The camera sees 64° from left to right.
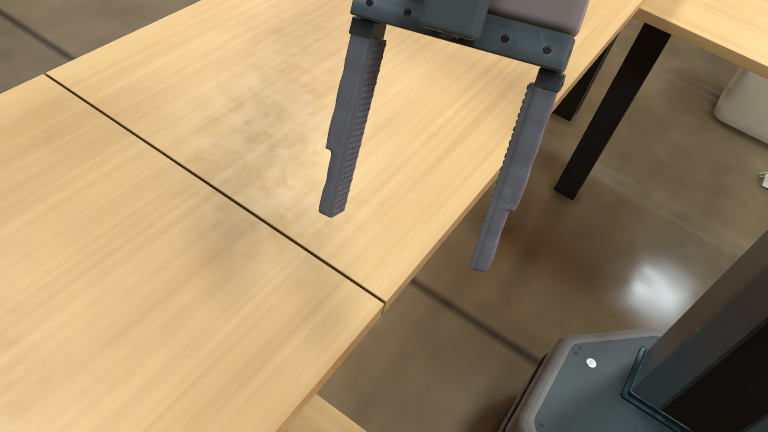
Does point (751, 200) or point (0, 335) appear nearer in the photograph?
point (0, 335)

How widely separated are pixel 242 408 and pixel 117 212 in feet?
0.879

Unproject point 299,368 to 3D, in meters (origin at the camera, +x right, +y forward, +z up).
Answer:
(-0.081, 0.587, -0.145)

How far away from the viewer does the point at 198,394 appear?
554 millimetres

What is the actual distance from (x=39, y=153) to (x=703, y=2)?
57.60 inches

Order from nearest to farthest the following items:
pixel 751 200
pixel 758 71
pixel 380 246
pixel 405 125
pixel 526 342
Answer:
1. pixel 380 246
2. pixel 405 125
3. pixel 758 71
4. pixel 526 342
5. pixel 751 200

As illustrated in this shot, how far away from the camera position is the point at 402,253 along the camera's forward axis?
27.59 inches

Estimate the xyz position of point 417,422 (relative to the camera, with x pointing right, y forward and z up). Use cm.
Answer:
(7.4, 136.2, -45.7)

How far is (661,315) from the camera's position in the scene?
1.683 meters

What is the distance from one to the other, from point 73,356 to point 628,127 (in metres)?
2.096

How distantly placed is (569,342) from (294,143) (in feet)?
2.511

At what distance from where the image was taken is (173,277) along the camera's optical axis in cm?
62.9

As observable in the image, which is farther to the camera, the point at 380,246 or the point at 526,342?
the point at 526,342

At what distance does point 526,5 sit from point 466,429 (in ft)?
3.930

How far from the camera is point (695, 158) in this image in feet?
7.161

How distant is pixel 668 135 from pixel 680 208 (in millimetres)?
380

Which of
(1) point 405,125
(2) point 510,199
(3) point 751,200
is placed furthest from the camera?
(3) point 751,200

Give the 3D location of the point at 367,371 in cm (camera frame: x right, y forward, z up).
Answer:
(-3.8, 142.3, -36.0)

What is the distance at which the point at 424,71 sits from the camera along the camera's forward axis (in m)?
0.943

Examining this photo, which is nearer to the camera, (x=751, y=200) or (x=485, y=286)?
(x=485, y=286)

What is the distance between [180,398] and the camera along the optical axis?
54.8 cm

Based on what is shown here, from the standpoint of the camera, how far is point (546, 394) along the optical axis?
117.0 centimetres

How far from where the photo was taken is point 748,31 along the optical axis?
141.6cm
